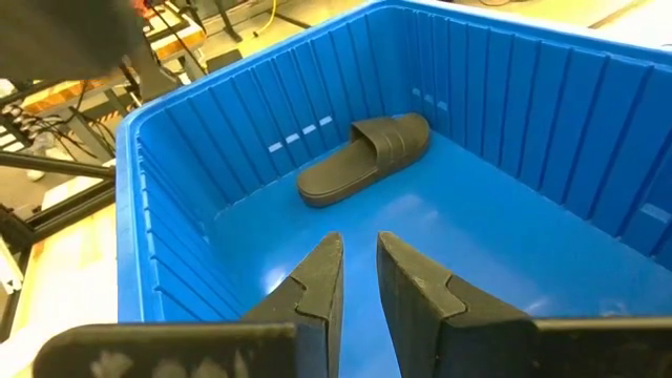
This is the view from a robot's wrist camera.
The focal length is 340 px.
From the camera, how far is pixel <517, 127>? ~42.0 cm
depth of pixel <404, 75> ~58.4 cm
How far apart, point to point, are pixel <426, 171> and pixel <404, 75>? ~17.9 cm
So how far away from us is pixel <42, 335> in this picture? ~48.3 cm
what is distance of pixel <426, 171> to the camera ~52.5 cm
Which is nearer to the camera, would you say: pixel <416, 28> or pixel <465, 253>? Pixel <465, 253>
